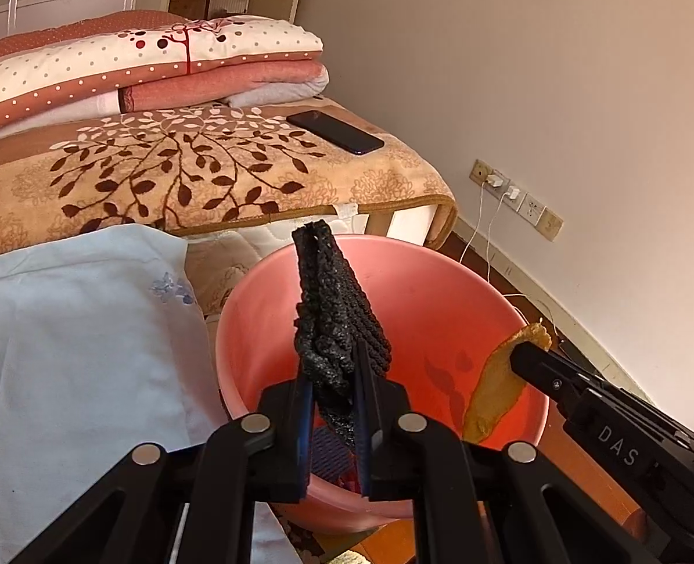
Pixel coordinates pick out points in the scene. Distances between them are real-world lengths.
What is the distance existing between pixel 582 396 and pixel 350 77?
202.0cm

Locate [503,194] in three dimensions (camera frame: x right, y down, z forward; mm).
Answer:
(571, -309, 1183)

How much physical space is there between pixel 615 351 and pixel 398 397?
1270mm

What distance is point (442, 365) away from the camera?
334 mm

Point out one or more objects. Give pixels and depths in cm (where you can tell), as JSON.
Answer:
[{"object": "pink plastic bin", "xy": [262, 338], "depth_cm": 26.9}, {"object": "light blue sheet", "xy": [29, 361]}, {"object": "black phone", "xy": [334, 130], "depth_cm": 51.1}, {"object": "leaf-print blanket", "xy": [146, 175], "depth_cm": 33.7}, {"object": "black foam net", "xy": [331, 308]}, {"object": "yellow-brown peel", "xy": [497, 388], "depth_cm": 18.3}]

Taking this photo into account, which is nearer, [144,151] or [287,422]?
[287,422]

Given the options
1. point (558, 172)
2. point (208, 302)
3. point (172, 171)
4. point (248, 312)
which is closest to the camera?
point (248, 312)

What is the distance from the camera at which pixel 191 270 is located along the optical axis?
40.0 cm

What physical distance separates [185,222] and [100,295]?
144 mm

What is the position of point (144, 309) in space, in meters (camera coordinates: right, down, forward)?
(-0.143, 0.021, 0.224)

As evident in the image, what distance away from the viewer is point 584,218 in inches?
38.41

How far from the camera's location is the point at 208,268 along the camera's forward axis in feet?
1.354

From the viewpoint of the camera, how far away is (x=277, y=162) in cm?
41.5

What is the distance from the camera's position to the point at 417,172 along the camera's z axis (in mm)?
507

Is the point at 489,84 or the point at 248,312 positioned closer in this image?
the point at 248,312

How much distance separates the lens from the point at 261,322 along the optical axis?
25.9cm

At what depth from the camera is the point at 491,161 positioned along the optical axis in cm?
121.8

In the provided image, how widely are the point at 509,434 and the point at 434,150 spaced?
1414mm
